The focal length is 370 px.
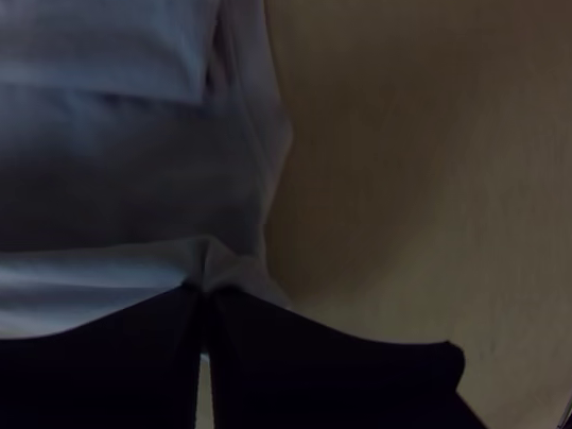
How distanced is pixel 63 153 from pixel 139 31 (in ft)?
0.257

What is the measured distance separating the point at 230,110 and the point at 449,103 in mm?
129

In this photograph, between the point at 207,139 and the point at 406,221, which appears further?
the point at 406,221

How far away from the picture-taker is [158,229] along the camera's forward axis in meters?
0.180

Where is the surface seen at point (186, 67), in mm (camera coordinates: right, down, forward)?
(-45, -69, 157)

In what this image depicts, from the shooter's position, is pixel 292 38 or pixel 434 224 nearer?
pixel 292 38

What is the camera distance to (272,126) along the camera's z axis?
0.185 m

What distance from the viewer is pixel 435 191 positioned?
0.680 feet

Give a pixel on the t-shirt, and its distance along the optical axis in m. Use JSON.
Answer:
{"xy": [69, 26], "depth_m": 0.142}

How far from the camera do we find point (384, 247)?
0.213 m

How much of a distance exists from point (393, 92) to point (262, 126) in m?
0.078

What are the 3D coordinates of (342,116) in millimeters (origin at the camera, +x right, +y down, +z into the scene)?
(32, -53, 194)

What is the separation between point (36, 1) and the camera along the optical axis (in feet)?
0.448

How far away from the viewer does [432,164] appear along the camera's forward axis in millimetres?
203

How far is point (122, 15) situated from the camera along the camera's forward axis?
0.475 feet

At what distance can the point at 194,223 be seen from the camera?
0.181 meters

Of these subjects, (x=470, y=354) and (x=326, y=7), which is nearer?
(x=326, y=7)

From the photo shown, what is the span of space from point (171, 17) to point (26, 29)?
0.083 meters
